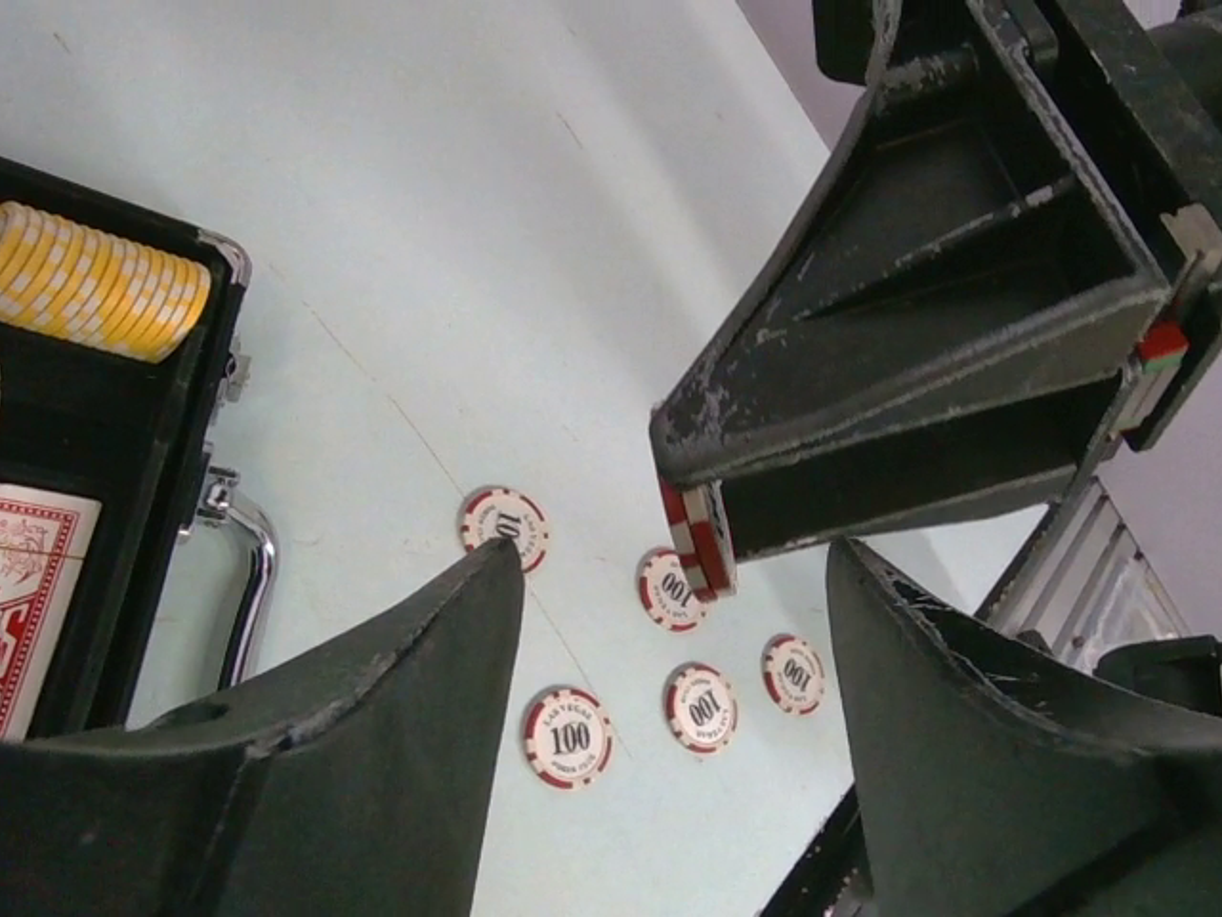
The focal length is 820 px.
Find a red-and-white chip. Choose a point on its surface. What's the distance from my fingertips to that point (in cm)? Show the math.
Where the fingertips would meet: at (664, 558), depth ≈ 14.9 cm
Red-and-white chip: at (568, 734), depth ≈ 34.4 cm
Forward = object depth − fingertip depth = 34.4 − 14.9 = 19.5 cm
Right of the fingertips ≈ -4.4 cm
Down from the fingertips ≈ 9.7 cm
Straight-line distance = √(forward² + right² + down²) = √(19.5² + (-4.4)² + 9.7²) = 22.2 cm
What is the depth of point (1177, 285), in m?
0.13
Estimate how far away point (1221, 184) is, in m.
0.13
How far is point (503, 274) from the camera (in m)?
0.41
